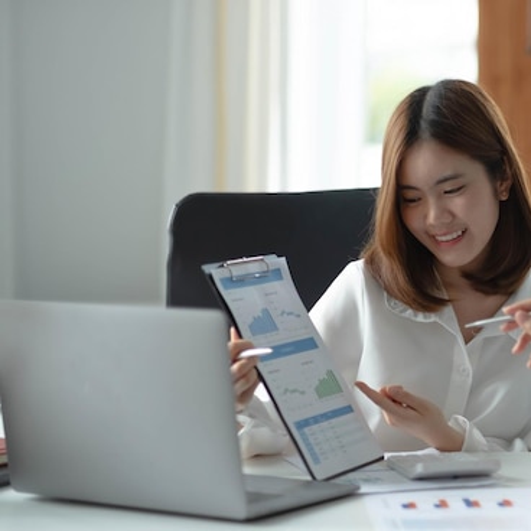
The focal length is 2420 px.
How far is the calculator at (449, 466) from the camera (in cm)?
324.7
